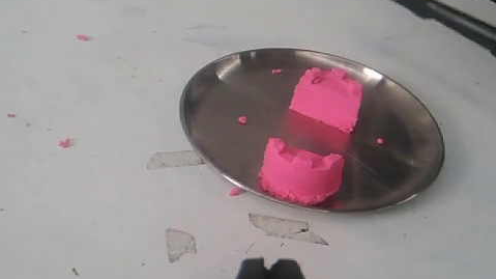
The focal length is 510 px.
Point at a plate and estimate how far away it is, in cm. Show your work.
Location: (391, 151)
Endpoints: (180, 108), (444, 152)
Size in pixels = sqrt((444 - 180)^2 + (152 - 108)^2) = 268 px
Actual size: about 25.5 cm
Distance = focal length * actual size / size in pixels = 510 * 25.5 / 268 = 48.5 cm
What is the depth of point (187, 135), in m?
0.456
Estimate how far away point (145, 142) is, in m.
0.459
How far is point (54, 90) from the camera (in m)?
0.493
